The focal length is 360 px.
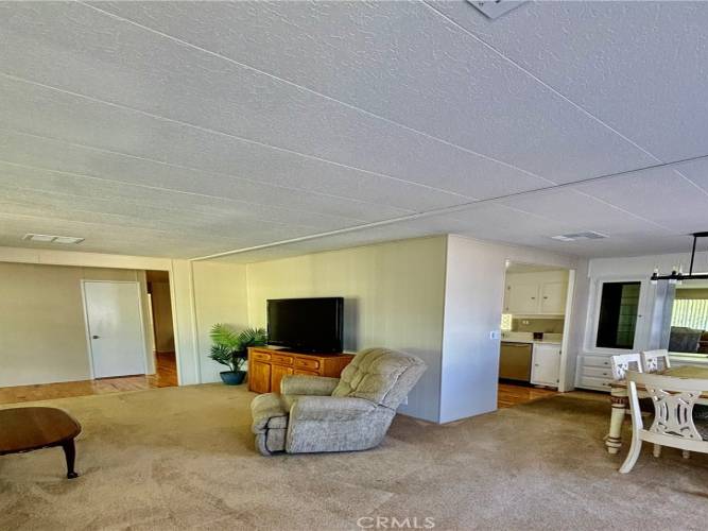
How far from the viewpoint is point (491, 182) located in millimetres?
2266

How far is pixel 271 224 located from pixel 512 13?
3.09 metres

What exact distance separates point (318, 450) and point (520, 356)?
15.2ft

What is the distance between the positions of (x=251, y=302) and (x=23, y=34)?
6574 mm

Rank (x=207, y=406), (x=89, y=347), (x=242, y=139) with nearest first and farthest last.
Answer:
(x=242, y=139)
(x=207, y=406)
(x=89, y=347)

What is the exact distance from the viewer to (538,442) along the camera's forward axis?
3.54 meters

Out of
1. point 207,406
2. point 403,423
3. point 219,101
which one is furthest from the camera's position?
point 207,406

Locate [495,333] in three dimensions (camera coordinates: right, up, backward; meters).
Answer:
(1.87, -0.91, -4.67)

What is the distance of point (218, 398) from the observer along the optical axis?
544 centimetres

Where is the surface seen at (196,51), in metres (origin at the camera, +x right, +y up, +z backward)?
(-0.48, 0.65, -1.13)

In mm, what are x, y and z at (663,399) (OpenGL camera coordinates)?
(2395, -1036, -2650)

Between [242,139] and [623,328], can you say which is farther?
[623,328]

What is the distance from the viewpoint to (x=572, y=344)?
19.1 feet

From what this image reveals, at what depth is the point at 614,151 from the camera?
1.73 meters

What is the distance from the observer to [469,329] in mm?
4374

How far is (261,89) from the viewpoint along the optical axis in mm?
1332

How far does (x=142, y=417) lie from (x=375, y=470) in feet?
10.3

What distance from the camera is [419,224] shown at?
3.59m

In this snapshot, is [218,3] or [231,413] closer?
[218,3]

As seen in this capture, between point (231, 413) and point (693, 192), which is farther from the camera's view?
point (231, 413)

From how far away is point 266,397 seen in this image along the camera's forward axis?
377 centimetres

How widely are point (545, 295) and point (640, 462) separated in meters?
3.75

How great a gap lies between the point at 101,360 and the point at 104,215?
4973 millimetres
